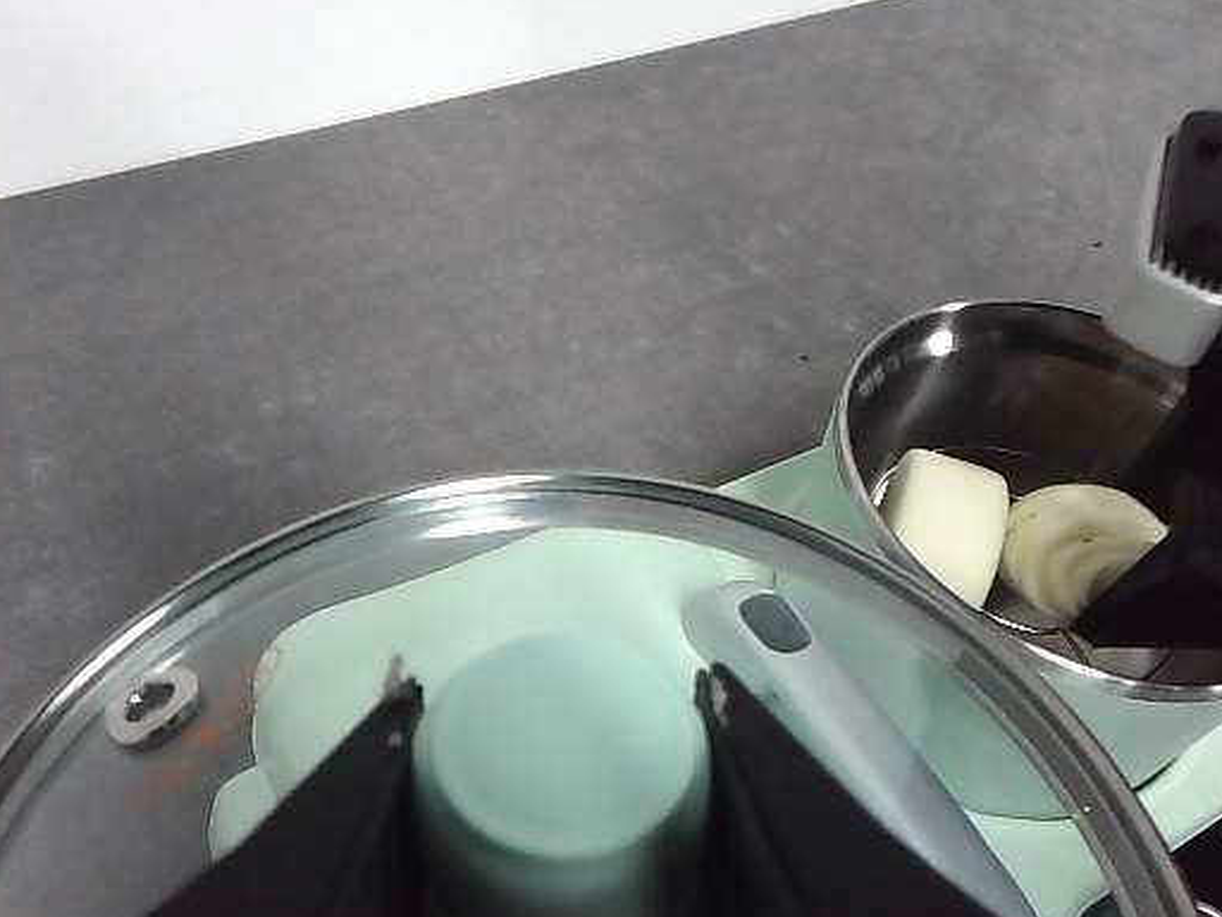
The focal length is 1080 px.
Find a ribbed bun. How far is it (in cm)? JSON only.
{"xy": [1070, 545], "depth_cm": 35.6}
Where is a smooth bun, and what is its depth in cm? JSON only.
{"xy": [946, 521], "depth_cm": 35.2}
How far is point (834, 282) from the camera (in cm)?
61.0
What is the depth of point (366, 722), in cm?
10.9
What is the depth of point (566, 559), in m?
0.182
